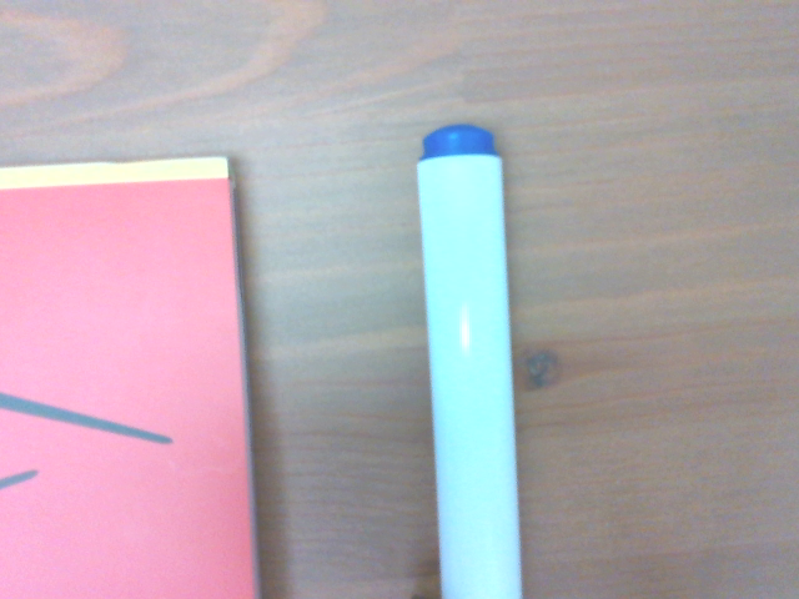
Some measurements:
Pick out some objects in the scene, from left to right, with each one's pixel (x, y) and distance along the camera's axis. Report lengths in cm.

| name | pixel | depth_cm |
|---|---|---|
| red notebook | [125, 467] | 13.6 |
| white marker | [460, 170] | 12.8 |

